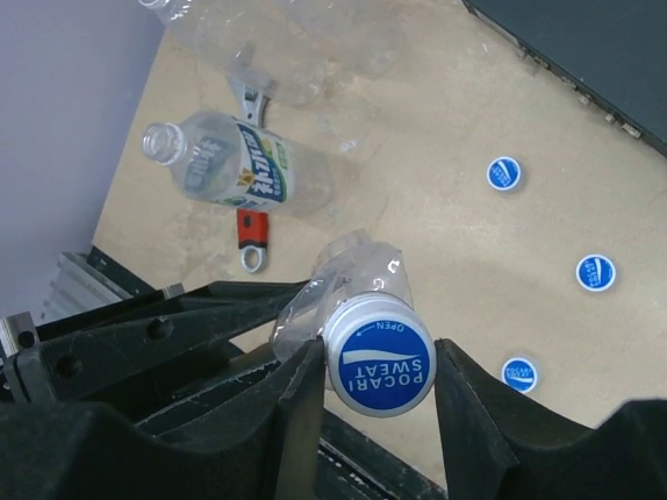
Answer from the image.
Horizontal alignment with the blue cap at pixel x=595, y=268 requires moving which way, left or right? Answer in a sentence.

Measured against the claw, the blue cap at pixel x=595, y=268 lies right.

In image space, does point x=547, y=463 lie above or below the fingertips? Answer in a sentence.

Point x=547, y=463 appears below the fingertips in the photo.

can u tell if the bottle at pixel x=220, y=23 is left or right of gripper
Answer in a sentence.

Relative to the end effector, the bottle at pixel x=220, y=23 falls on the left.

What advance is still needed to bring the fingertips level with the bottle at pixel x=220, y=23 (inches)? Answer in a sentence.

Depth-wise, along the approach, the bottle at pixel x=220, y=23 lies in front of the fingers by 12.9 inches.

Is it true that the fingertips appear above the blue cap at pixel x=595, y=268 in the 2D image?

No.

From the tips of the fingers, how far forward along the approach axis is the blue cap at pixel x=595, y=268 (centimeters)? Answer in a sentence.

The axial distance from the jaws to the blue cap at pixel x=595, y=268 is 18.4 centimeters.

